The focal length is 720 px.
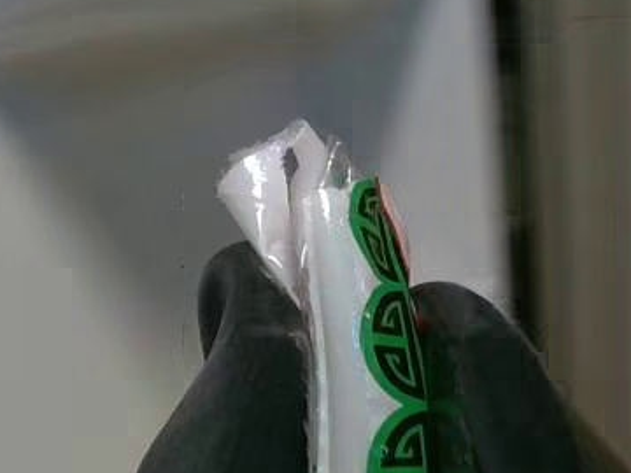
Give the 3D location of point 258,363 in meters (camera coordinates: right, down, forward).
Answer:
(-0.006, 0.012, 0.069)

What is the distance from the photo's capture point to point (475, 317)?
77 mm

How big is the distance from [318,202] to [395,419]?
0.030m

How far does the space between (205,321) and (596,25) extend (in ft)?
3.140

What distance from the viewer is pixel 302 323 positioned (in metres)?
0.081

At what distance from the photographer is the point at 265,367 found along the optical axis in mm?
68

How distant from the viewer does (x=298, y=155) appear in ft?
0.331

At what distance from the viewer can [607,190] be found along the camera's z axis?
37.84 inches

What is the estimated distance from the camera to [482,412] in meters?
0.065

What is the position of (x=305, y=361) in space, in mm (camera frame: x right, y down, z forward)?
(-1, 13, 74)

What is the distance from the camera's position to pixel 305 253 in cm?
8.8

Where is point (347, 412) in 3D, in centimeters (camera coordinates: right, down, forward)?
(0.3, 1.8, 7.4)

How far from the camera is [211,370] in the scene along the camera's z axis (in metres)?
0.071

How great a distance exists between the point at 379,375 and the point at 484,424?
1.5 centimetres

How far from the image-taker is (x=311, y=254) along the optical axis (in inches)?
3.44
